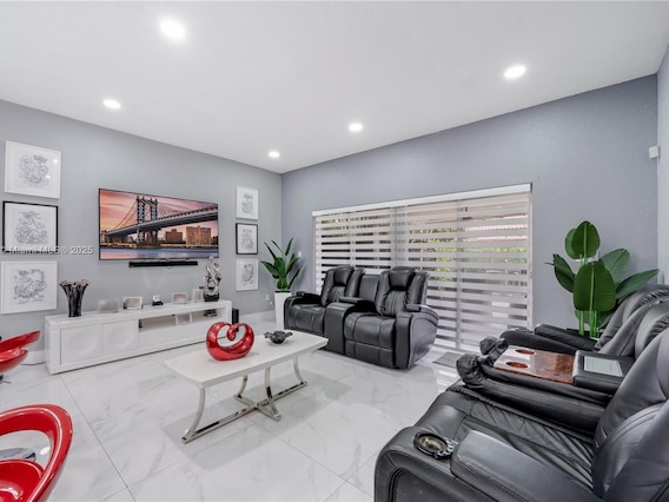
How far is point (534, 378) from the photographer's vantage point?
5.39ft

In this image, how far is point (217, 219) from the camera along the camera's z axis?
5084 mm

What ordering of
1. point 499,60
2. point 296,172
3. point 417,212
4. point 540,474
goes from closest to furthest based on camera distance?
point 540,474, point 499,60, point 417,212, point 296,172

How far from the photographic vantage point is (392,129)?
4.16 meters

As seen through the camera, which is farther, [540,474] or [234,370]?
[234,370]

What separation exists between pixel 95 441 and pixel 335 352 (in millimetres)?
2506

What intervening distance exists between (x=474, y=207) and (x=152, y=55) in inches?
148

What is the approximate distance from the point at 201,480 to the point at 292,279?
4.22 meters

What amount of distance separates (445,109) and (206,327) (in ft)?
14.0

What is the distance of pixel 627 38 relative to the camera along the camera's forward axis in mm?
2497

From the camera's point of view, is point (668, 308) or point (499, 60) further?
point (499, 60)

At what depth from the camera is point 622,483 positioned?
2.67 feet

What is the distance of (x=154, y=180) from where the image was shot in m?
4.38

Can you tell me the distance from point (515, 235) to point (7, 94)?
227 inches

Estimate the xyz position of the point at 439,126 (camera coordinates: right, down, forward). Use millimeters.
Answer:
(1364, -1623, 4103)

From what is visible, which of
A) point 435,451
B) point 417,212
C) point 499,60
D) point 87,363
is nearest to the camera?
point 435,451

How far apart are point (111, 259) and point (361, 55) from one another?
152 inches

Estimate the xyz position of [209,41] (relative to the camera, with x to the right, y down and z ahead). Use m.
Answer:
(-0.99, -1.64, 2.37)

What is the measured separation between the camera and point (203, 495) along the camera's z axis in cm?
161

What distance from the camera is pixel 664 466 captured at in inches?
28.5

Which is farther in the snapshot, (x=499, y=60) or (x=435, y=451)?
(x=499, y=60)

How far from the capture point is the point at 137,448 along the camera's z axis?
77.6 inches

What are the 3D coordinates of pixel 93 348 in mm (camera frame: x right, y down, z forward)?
(-2722, 1095, 3344)
